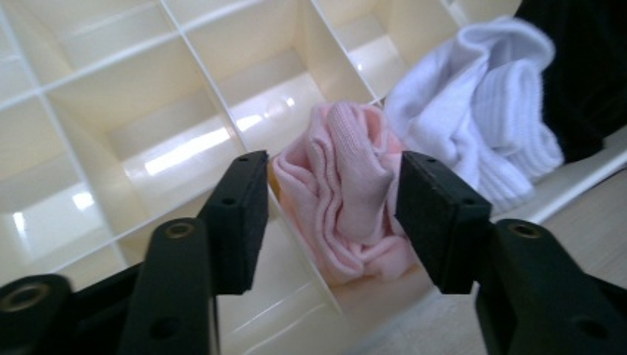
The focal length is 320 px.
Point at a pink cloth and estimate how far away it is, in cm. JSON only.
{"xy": [336, 167], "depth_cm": 11.2}
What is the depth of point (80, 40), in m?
0.17
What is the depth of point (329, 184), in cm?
11.7
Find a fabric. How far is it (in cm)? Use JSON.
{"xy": [465, 101], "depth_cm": 11.4}
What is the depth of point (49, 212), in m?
0.15
